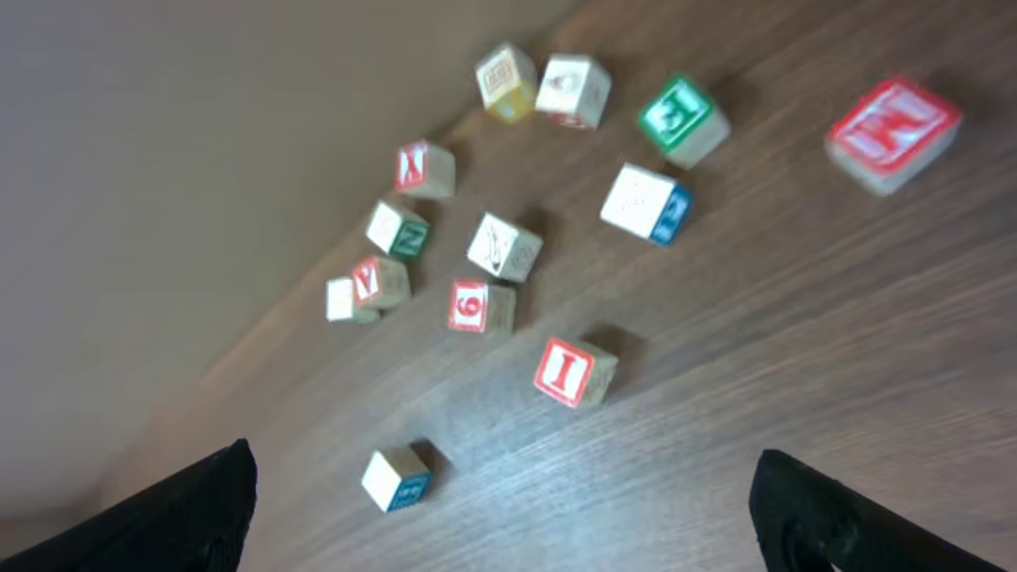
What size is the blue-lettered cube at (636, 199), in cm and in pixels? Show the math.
Actual span ≈ 4.2 cm
Edges: (611, 188), (682, 220)
Span in pixels = sqrt((682 - 611)^2 + (220 - 188)^2) = 78 px
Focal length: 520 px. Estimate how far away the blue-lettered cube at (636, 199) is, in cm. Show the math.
Depth = focal length * actual span / span in pixels = 520 * 4.2 / 78 = 28.0 cm
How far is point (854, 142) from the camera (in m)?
0.213
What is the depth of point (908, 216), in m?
0.223
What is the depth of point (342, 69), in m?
0.315
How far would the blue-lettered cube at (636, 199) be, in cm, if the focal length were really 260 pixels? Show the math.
Depth = focal length * actual span / span in pixels = 260 * 4.2 / 78 = 14.0 cm
